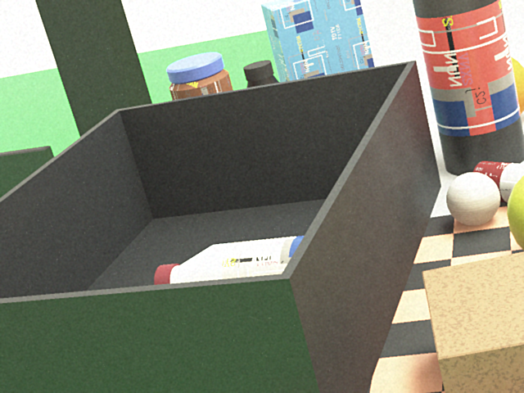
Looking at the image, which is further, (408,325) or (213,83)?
(213,83)

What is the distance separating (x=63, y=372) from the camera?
582 mm

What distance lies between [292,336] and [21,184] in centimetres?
35.9

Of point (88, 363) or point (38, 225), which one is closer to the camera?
point (88, 363)

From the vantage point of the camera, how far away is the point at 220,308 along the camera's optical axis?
529 millimetres

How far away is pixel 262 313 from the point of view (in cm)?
52.2

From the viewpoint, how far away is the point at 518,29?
134.7 cm

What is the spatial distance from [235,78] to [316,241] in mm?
4131

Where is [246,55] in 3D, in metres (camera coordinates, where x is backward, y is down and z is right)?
(-5.064, -0.727, -0.082)

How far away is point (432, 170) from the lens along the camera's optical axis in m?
0.866

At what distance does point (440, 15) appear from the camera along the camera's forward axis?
0.847m

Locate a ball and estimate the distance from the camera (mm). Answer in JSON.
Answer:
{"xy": [472, 199], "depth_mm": 773}

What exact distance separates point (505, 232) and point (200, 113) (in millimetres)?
315

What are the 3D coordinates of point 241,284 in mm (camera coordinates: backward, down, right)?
(-518, 46, -11)

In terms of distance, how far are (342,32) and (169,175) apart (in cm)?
23.7

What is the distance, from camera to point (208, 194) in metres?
0.965

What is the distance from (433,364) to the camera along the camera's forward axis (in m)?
0.622

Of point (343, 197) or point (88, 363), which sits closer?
point (88, 363)
